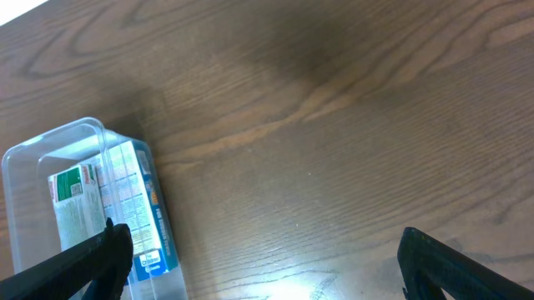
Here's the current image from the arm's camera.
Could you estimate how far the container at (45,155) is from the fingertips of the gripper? approx 34.6cm
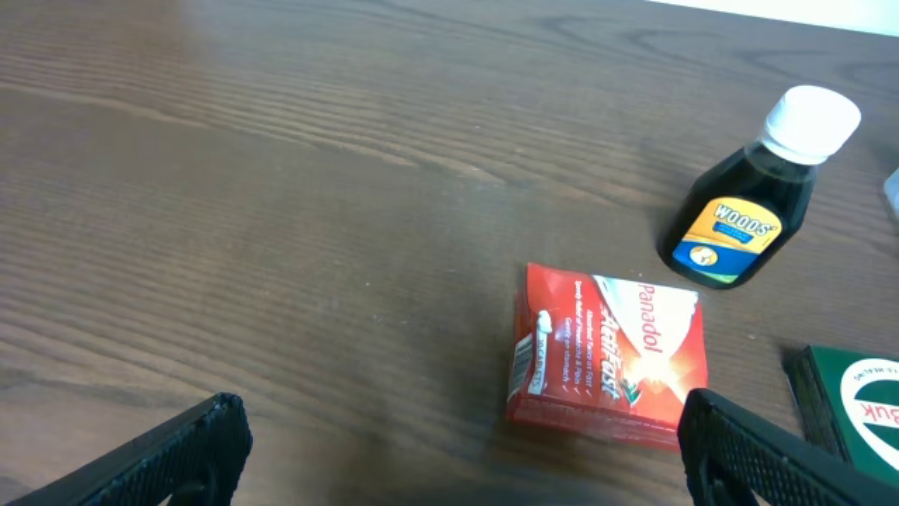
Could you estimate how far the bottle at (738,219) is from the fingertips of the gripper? approx 19.7cm
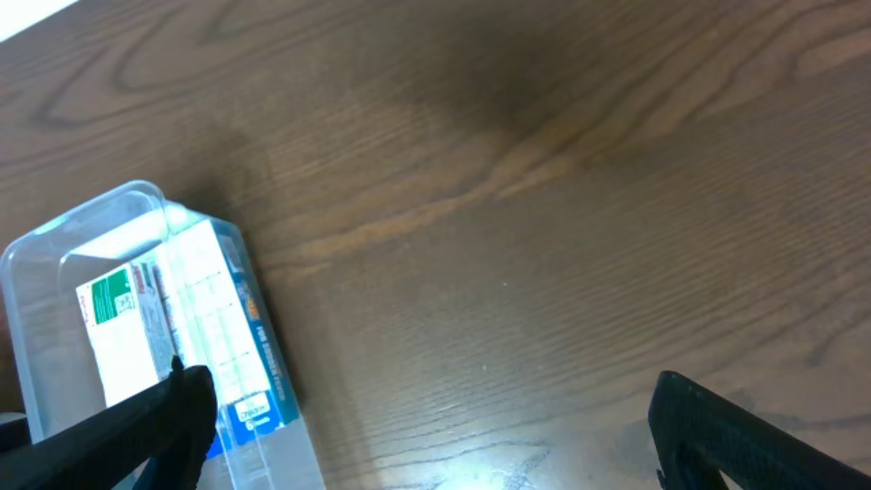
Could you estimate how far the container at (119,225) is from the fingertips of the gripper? approx 30.4cm
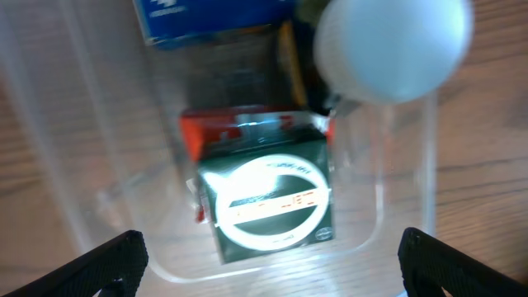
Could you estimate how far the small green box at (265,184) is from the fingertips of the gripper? approx 4.8cm
